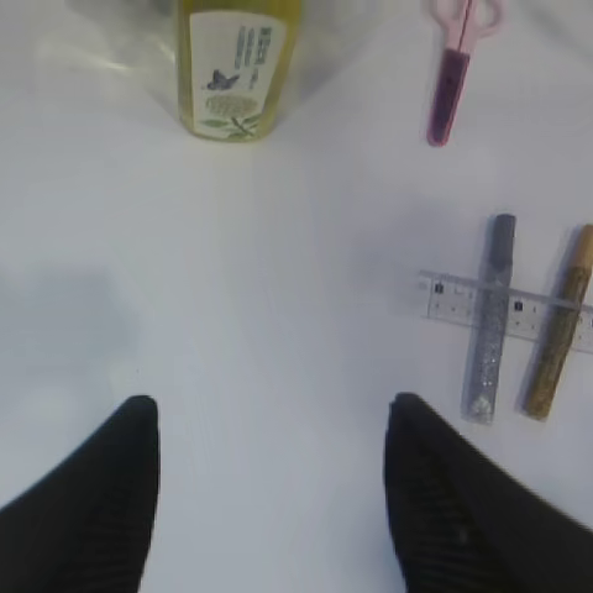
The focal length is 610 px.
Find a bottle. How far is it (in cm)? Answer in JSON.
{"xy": [235, 43], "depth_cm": 28.2}
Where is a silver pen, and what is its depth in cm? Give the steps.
Position in the image: (493, 305)
Edges: (478, 421), (505, 214)
Apparent span = sqrt((505 - 478)^2 + (421 - 214)^2) = 209 px
Real span: about 13.1 cm
Distance from the camera = focal length * real span / apparent span = 610 * 13.1 / 209 = 38.2 cm
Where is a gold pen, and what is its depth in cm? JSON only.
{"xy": [560, 336], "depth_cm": 37.2}
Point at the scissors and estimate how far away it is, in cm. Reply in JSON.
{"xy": [461, 25], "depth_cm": 42.3}
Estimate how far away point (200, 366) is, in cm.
35.1
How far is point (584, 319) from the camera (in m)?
0.387
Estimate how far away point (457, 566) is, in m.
0.082
